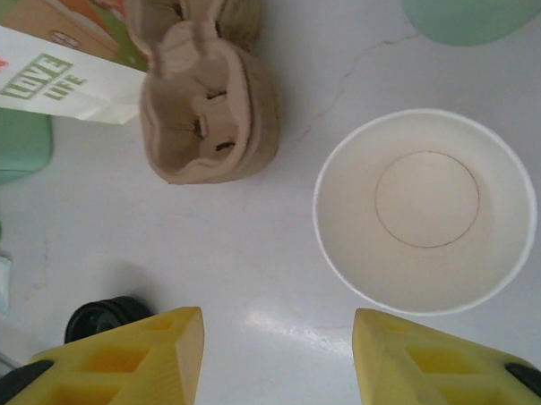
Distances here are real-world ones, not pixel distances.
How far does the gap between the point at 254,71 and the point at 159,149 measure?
102mm

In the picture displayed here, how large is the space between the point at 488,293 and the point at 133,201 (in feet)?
1.27

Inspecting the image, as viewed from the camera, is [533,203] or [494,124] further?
[494,124]

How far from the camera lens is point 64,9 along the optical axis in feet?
0.88

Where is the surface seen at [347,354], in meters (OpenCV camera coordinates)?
(0.070, 0.137, 0.316)

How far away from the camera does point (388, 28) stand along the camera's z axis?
281 millimetres

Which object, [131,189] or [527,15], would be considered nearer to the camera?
[527,15]

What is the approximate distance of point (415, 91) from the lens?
275 mm

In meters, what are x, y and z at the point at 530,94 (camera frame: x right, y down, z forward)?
(0.182, -0.076, 0.241)

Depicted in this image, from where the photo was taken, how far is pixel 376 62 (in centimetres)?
28.7

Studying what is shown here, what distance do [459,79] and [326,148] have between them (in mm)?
115

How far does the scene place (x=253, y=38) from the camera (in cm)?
33.6

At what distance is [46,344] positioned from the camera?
536 millimetres

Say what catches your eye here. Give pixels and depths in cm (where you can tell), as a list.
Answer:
- cardboard carrier (208, 100): 31.1 cm
- black lid (105, 316): 40.3 cm
- coffee cup (426, 212)
- paper bag (60, 73): 29.2 cm
- green cup (467, 10): 20.5 cm

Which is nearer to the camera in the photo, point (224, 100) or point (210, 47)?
point (210, 47)

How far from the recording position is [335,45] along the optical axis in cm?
30.1

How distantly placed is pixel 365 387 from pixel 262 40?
1.053 feet

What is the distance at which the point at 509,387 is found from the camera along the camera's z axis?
57 millimetres
